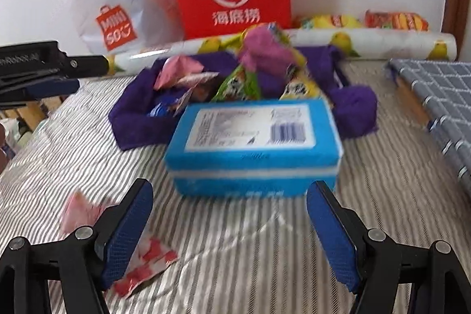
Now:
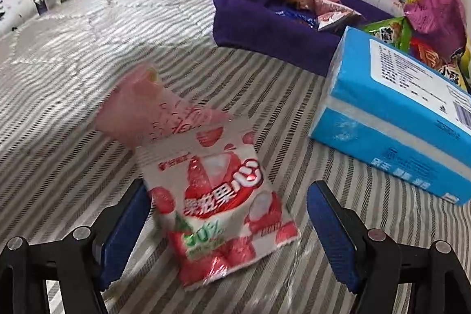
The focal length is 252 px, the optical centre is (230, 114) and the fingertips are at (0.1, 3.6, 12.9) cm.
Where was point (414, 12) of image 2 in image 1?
[245, 57]
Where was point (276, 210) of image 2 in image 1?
[157, 247]
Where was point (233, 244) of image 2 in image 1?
[138, 269]
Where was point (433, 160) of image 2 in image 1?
[264, 178]
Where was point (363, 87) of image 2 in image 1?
[182, 159]
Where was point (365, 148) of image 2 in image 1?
[214, 190]
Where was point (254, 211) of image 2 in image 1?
[141, 251]
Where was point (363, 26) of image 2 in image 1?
[219, 84]
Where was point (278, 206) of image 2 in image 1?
[158, 243]
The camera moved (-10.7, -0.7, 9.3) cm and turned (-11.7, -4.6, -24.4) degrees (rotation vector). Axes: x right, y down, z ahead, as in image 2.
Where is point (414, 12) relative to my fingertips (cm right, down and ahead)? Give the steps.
Match in image 1: (245, 57)
Lens distortion: too large to triangulate
Depth by eye ~ 18.9 cm
Right of the camera ~ 18.7 cm
Down from the camera ~ -10.3 cm
Offset = (right, down, depth) - fingertips = (18.7, -10.3, 18.9) - (0.1, 3.6, 12.9) = (18.6, -13.9, 6.0) cm
Would closing now pinch that exact spot? no
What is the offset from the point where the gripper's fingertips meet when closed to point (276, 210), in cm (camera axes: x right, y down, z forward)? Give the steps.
Match in image 1: (157, 247)
Lens distortion: too large to triangulate
Depth by eye ~ 12.6 cm
Right of the camera ~ 2.5 cm
Down from the camera ~ 5.1 cm
Offset = (right, down, depth) - fingertips = (2.5, 5.1, 12.6) - (0.1, 3.6, 12.9) = (2.4, 1.5, -0.3) cm
Would closing now pinch that exact spot? maybe
